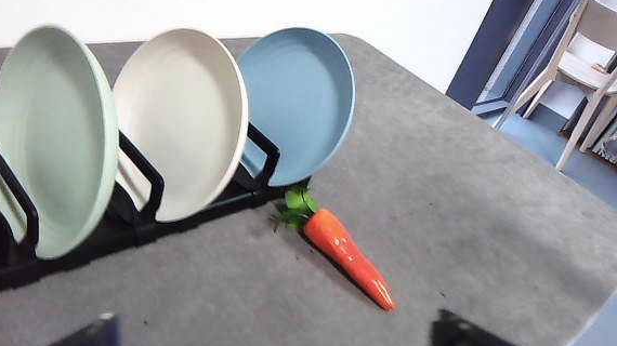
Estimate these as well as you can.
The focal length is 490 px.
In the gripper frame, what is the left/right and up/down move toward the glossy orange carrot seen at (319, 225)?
right 4.7 centimeters, down 12.1 centimeters
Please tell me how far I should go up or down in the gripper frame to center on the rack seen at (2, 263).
down 10.6 centimeters
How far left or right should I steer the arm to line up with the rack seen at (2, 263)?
left 23.9 centimeters
